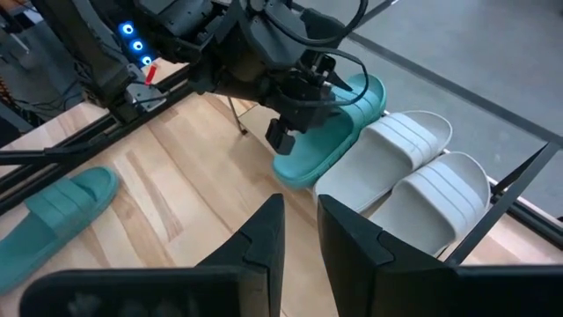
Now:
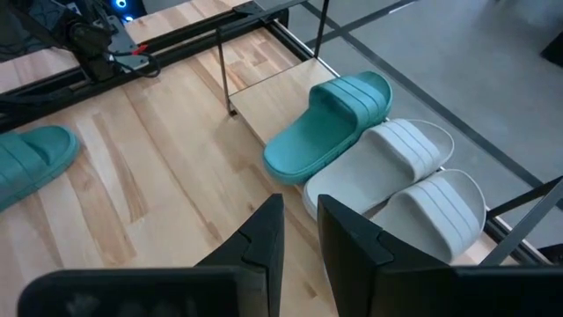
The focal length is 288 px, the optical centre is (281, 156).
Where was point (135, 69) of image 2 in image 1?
[155, 107]
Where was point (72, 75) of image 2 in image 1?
[105, 121]
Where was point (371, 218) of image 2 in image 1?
[376, 211]
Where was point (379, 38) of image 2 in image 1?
[386, 32]
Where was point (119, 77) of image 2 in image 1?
[143, 117]
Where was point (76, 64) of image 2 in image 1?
[107, 111]
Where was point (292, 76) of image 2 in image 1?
hidden
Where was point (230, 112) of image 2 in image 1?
[242, 131]
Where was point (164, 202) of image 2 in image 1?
[194, 219]
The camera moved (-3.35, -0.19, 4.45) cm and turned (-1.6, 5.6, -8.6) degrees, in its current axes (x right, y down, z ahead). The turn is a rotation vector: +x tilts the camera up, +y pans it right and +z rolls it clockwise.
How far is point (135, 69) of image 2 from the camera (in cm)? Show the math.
In image 1: (155, 107)
Lens distortion: small
Without the rotation = (155, 107) rotated by (1.6, -5.6, 8.6) degrees = (129, 75)
Parallax in x = 129 - 135 = -6 px, too small to triangulate
Depth ≈ 56.4 cm
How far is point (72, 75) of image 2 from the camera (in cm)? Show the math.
In image 1: (105, 121)
Lens distortion: small
Without the rotation = (105, 121) rotated by (1.6, -5.6, 8.6) degrees = (71, 80)
Parallax in y = 80 - 75 = 5 px, too small to triangulate
Depth ≈ 55.3 cm
